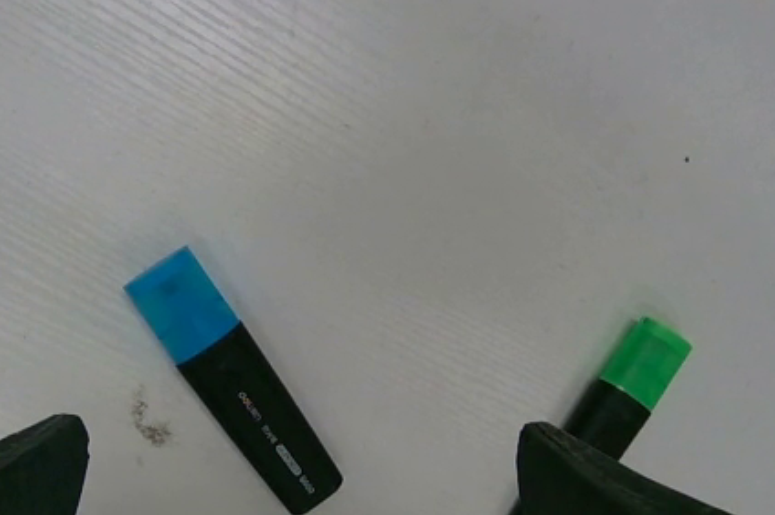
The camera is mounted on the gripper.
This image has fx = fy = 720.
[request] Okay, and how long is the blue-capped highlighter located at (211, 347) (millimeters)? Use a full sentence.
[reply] Measured end to end, the blue-capped highlighter located at (211, 347) is approximately 103 millimeters.
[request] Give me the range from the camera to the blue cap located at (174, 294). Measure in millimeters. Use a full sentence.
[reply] From the lens, the blue cap located at (174, 294) is about 236 millimeters away.
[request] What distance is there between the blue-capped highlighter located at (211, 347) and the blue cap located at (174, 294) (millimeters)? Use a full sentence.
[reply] The direct distance between the blue-capped highlighter located at (211, 347) and the blue cap located at (174, 294) works out to 21 millimeters.
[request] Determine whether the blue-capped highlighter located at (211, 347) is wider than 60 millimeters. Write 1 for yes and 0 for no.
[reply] 0
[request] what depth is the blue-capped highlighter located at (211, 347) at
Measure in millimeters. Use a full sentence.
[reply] The photo places the blue-capped highlighter located at (211, 347) at a depth of 241 millimeters.
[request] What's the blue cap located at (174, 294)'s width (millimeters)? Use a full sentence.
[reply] The blue cap located at (174, 294) has a width of 25 millimeters.
